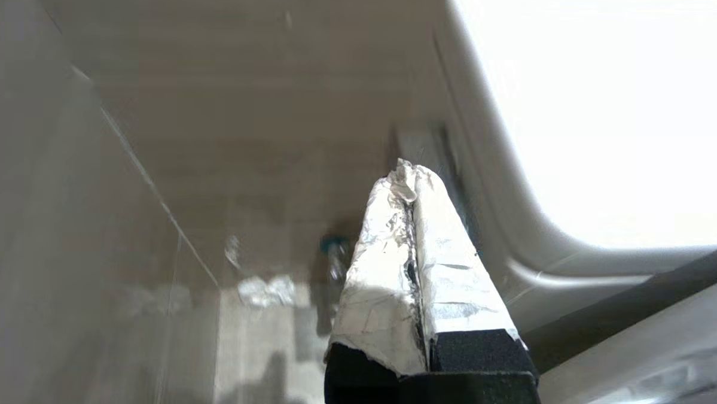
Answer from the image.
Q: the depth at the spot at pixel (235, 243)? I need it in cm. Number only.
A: 69.2
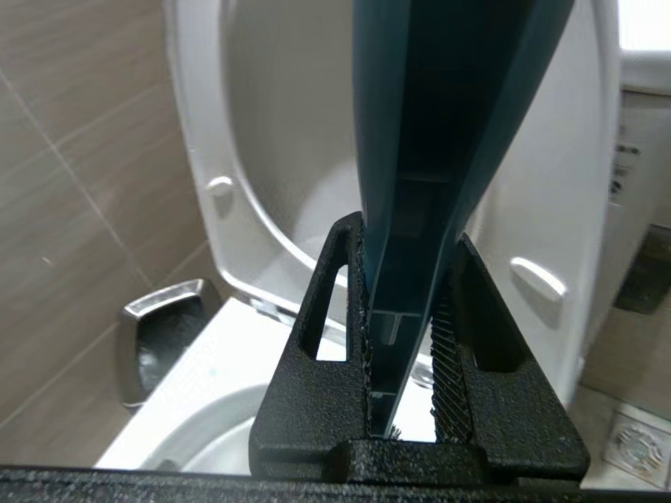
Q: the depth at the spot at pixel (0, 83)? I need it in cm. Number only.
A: 57.7
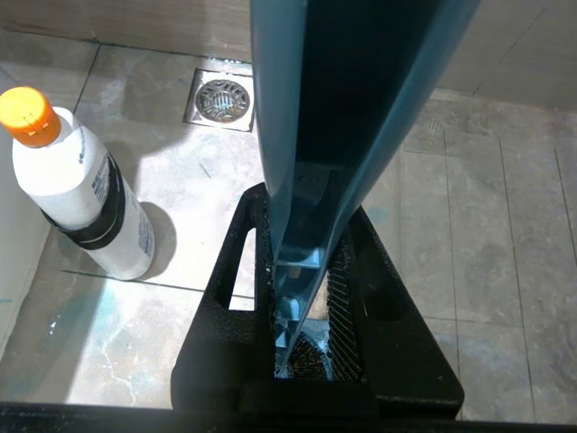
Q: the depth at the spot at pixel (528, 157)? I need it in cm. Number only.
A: 59.4
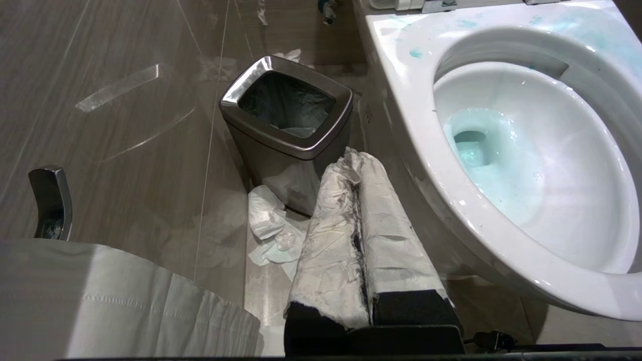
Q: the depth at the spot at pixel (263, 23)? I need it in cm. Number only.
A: 96.6
